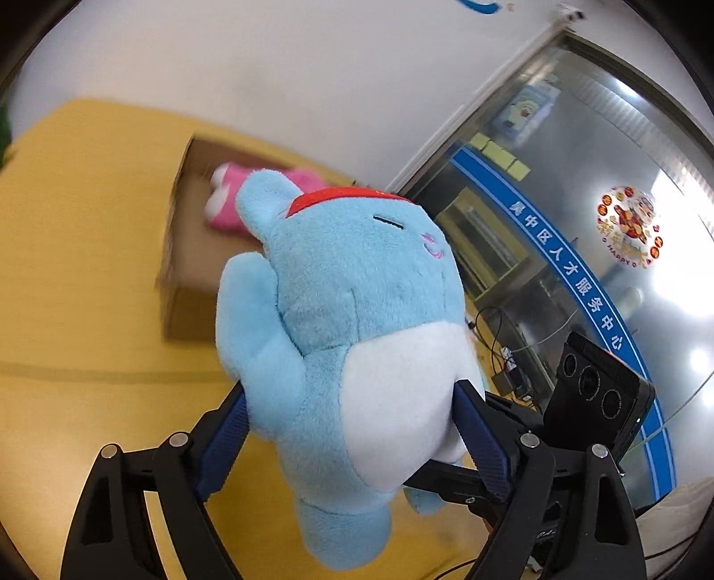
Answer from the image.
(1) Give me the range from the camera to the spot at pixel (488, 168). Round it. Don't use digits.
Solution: Thirty-eight inches.
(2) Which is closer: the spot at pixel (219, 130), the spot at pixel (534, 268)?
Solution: The spot at pixel (219, 130).
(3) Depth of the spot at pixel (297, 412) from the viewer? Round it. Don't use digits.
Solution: Four inches.
